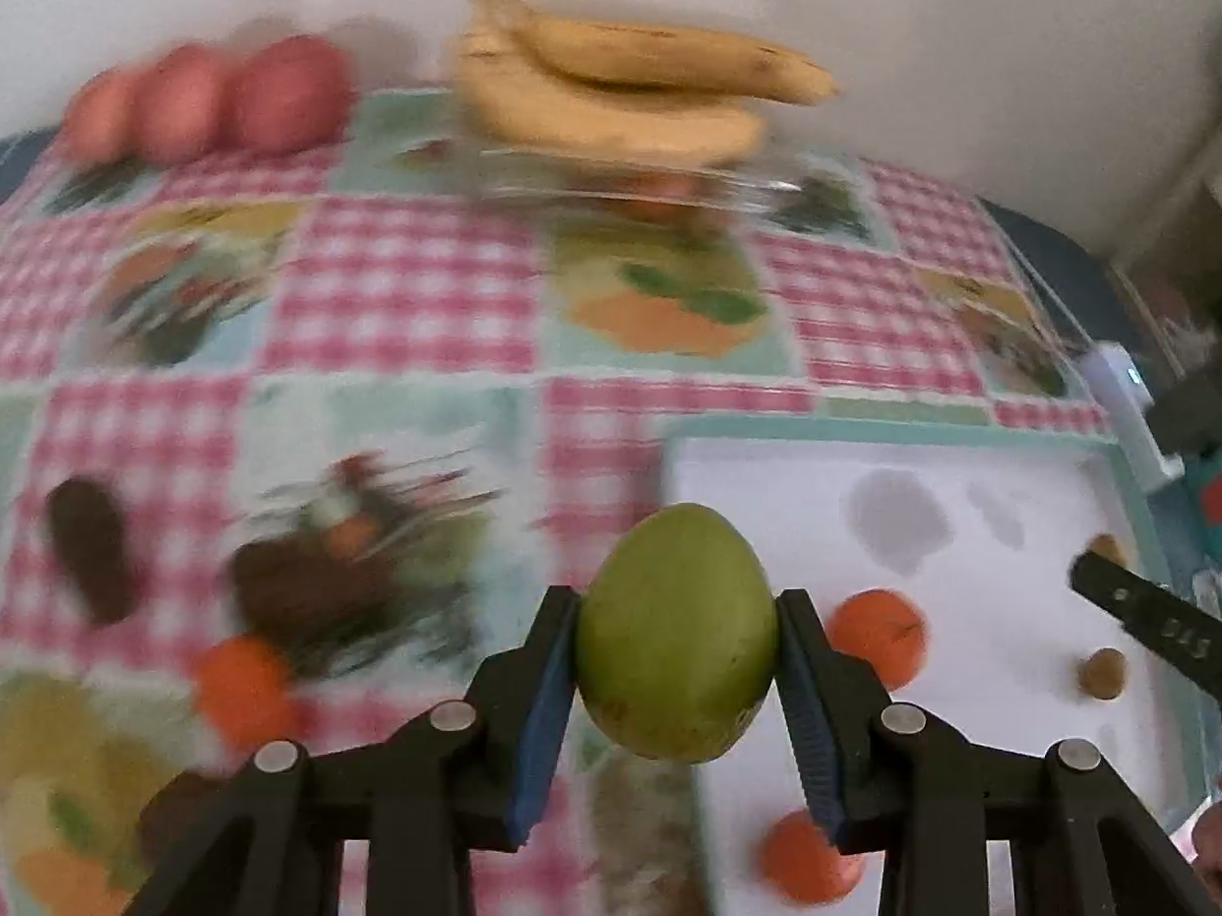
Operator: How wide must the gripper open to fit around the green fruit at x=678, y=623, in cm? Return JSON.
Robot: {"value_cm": 3.7}
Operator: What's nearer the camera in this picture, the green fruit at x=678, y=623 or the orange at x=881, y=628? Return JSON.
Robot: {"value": "green fruit"}
